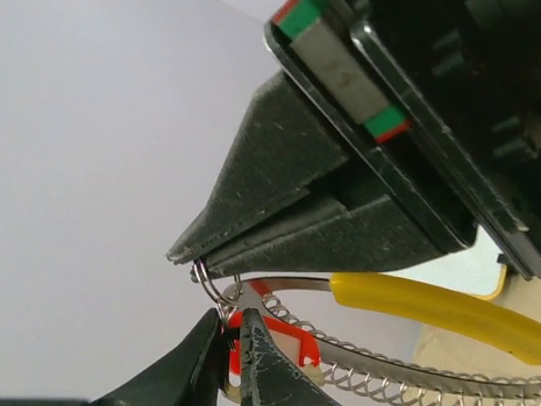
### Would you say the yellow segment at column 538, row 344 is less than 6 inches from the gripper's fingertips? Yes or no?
yes

